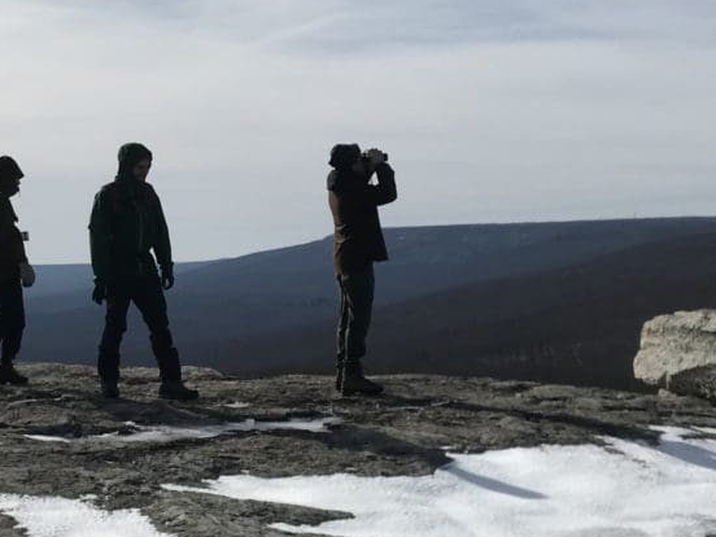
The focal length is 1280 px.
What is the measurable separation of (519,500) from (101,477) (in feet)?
11.1

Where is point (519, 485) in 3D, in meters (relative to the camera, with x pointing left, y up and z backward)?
(-1.34, -1.83, -10.81)

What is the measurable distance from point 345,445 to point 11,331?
471 centimetres

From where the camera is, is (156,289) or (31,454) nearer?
(31,454)

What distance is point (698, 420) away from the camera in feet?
44.7

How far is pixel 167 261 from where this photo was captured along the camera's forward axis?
1352cm

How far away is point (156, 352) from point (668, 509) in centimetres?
621

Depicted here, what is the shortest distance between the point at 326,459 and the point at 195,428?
1.75 m

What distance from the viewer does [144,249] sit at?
13.5 meters

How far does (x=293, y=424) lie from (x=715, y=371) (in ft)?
15.7

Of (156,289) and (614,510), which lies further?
(156,289)

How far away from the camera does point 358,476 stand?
10.8m

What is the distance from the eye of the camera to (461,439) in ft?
40.6

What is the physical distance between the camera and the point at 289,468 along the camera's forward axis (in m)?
11.0

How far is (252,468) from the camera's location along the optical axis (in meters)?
11.0

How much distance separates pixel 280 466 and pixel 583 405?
4728 mm

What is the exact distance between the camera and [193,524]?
899cm

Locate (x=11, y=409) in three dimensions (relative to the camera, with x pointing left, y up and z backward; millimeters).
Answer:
(3613, -1463, -13010)

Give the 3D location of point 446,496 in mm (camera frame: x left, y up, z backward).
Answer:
(-713, -1852, -10381)

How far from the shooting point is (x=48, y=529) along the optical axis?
8.81m
